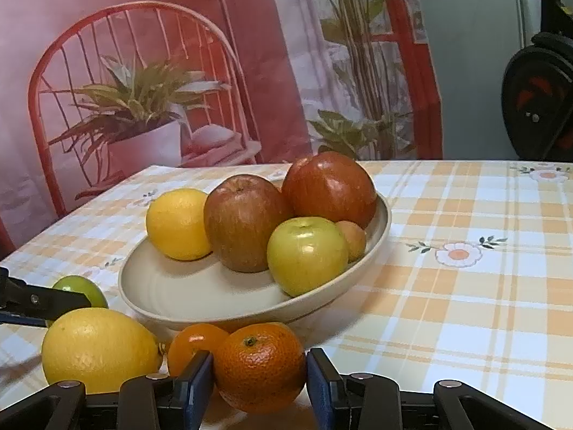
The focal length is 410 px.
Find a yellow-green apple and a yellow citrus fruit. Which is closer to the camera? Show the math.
Yellow-green apple: pixel (306, 256), depth ~ 21.4 cm
Yellow citrus fruit: pixel (179, 223), depth ~ 29.6 cm
Comparison: 21.4 < 29.6
Closer to the camera: yellow-green apple
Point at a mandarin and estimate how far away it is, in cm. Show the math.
Location: (260, 367)
Endpoints: (255, 324), (265, 413)
Apparent span = sqrt((265 - 255)**2 + (413 - 324)**2) = 90 px
Real span ~ 3.1 cm
Depth = focal length * real span / apparent span = 410 * 3.1 / 90 = 14.1 cm
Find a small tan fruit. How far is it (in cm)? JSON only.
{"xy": [352, 238], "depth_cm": 23.9}
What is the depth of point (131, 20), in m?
0.604
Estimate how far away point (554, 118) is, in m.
0.919
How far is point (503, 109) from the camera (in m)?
1.164
